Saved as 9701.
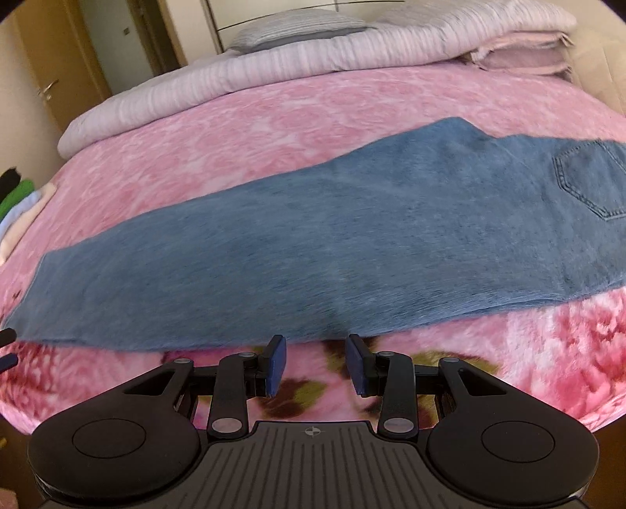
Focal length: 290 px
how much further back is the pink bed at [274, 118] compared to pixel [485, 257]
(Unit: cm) 31.7
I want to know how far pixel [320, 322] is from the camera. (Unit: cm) 18.3
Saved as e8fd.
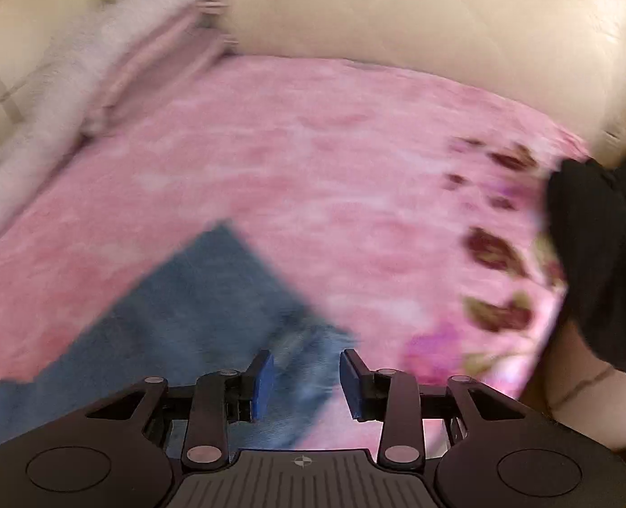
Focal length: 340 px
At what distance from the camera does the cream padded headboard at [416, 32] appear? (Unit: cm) 46.3
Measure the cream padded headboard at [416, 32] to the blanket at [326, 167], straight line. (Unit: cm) 33.9
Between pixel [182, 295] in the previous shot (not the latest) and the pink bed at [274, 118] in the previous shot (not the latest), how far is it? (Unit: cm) 42.6
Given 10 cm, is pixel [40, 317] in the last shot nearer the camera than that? no
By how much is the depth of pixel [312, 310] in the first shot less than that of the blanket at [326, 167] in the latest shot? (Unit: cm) 18.6
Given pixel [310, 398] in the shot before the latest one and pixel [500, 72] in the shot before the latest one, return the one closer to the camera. pixel [310, 398] in the shot before the latest one
